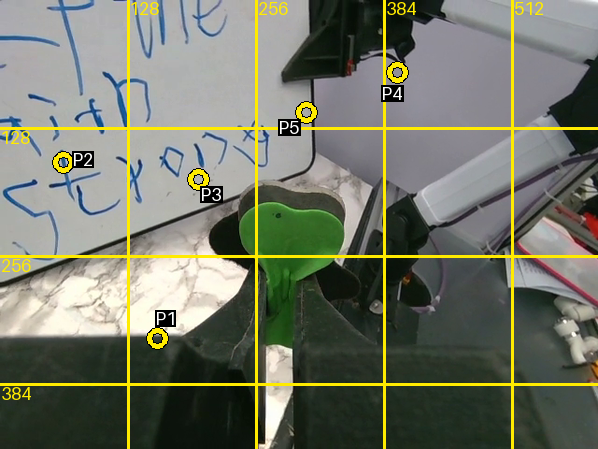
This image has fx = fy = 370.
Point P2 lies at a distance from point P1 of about 0.368 m.
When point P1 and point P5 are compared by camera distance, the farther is point P5.
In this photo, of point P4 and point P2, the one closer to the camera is point P2.
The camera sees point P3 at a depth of 0.433 m.
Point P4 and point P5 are 0.331 m apart.
